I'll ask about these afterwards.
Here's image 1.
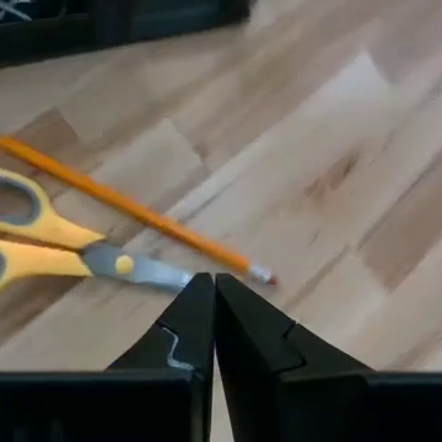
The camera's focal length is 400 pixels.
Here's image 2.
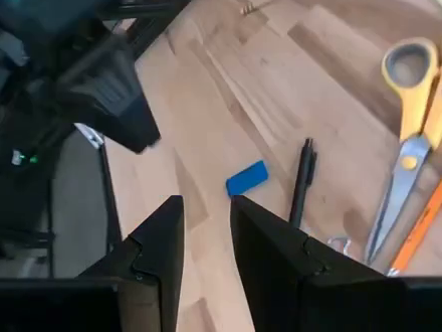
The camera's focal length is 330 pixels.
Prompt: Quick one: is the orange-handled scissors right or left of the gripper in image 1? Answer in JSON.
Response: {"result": "left"}

